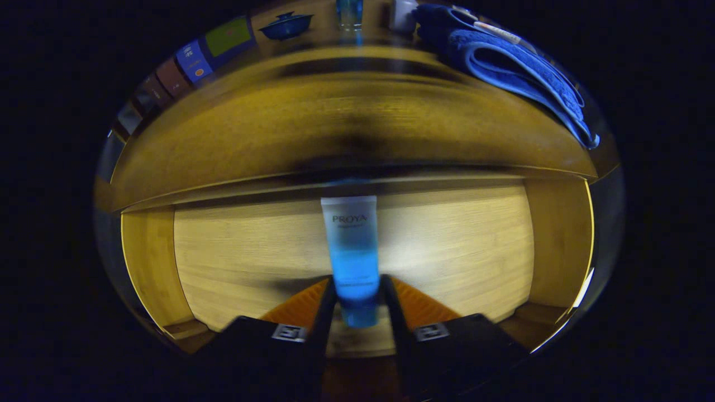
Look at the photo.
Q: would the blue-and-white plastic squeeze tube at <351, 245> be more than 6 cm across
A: No.
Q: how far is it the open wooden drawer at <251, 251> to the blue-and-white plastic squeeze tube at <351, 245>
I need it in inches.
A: About 4.2 in apart.
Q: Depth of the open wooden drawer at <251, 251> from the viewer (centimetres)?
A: That's 15.0 cm.
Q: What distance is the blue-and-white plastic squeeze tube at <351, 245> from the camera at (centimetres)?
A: It's about 11.8 cm away.
